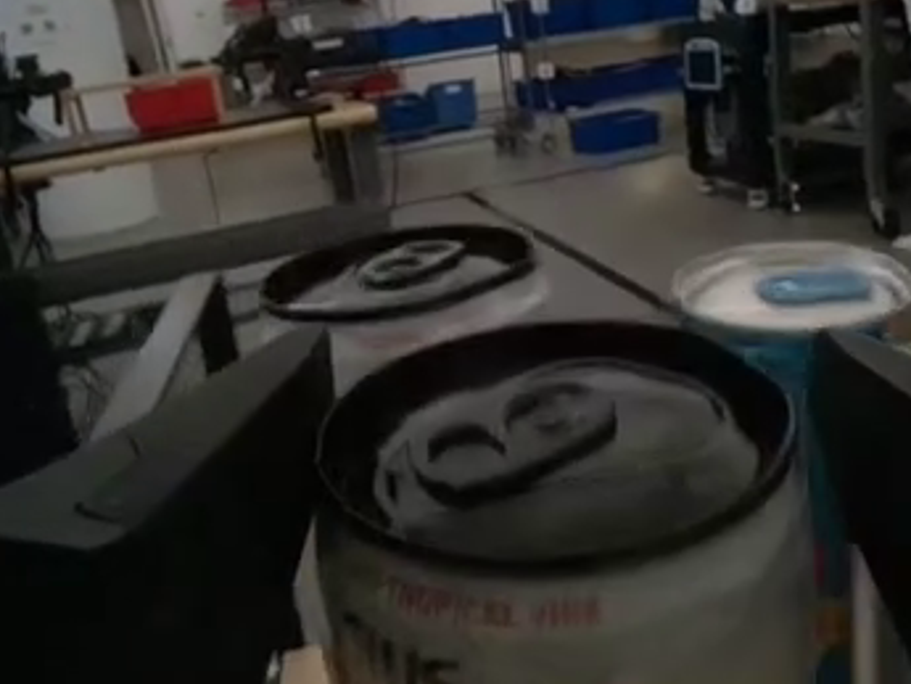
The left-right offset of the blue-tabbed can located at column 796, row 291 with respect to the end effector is 53 millimetres right.
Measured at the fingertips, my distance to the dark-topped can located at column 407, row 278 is 59 millimetres.
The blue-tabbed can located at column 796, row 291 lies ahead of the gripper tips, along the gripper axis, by 82 millimetres.
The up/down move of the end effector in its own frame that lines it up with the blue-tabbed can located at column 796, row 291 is 26 millimetres down.
